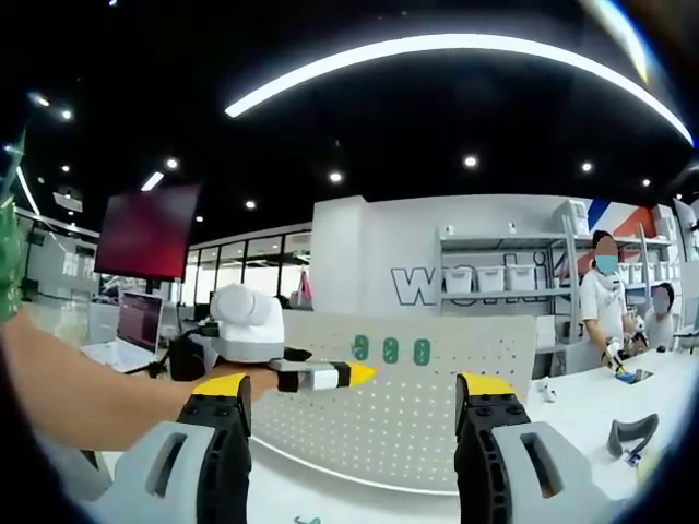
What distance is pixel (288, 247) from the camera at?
414.7 centimetres.

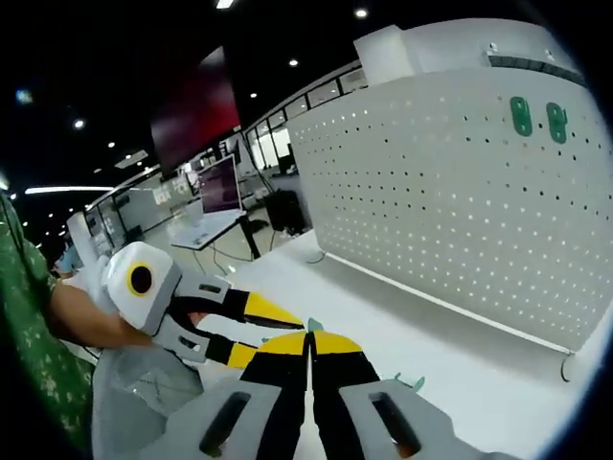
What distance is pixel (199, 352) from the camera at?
12.3 centimetres.

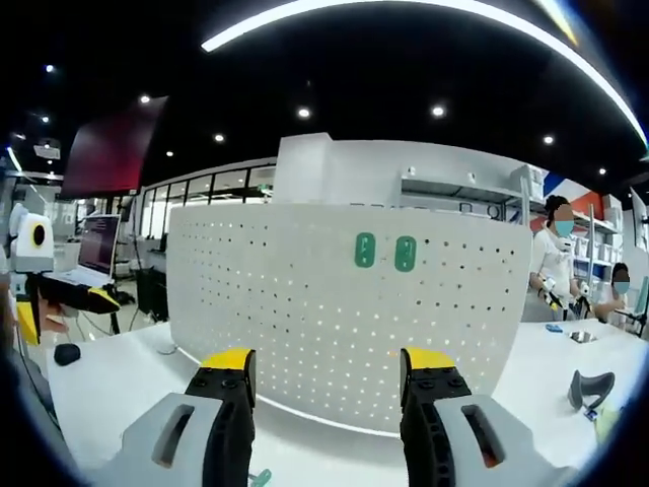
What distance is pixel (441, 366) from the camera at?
7.6 centimetres.

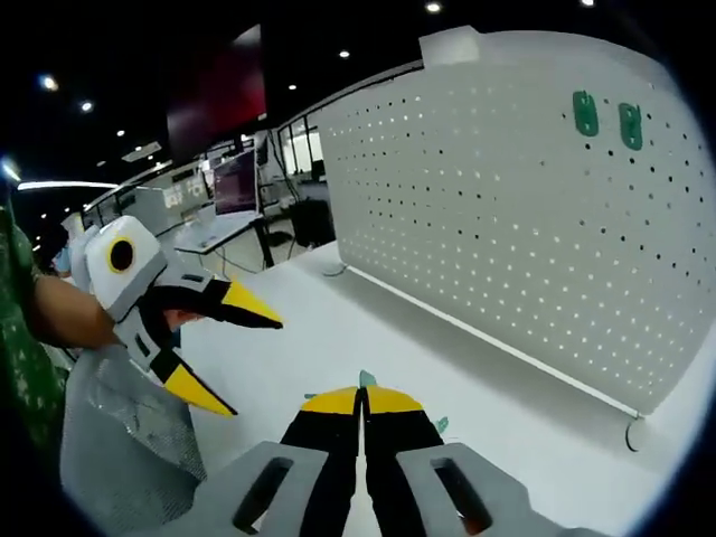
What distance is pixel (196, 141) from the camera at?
59.2 centimetres.

